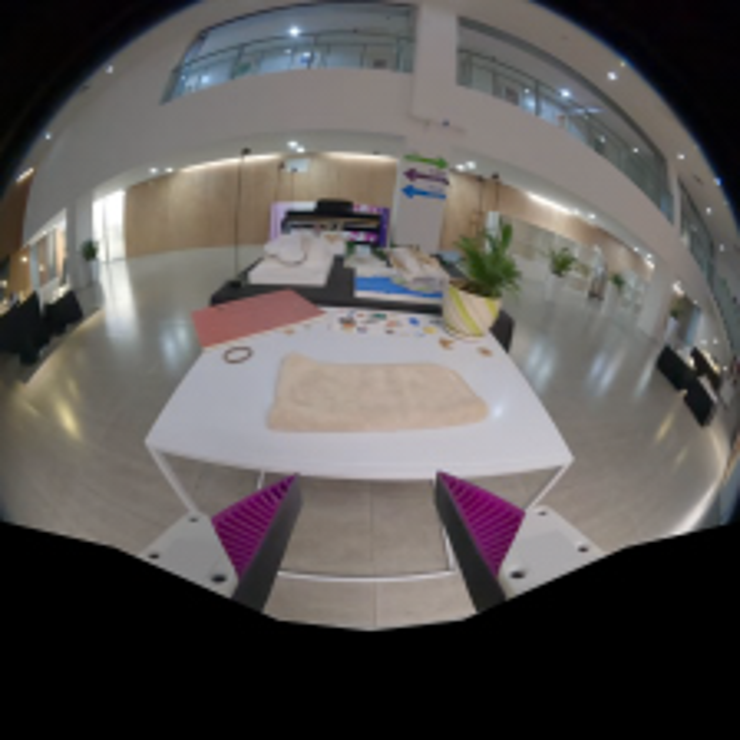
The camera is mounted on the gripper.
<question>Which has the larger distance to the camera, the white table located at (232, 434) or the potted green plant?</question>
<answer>The potted green plant</answer>
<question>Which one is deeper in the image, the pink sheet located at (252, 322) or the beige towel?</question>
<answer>The pink sheet</answer>
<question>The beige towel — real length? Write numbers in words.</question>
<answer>Thirty-nine centimetres</answer>
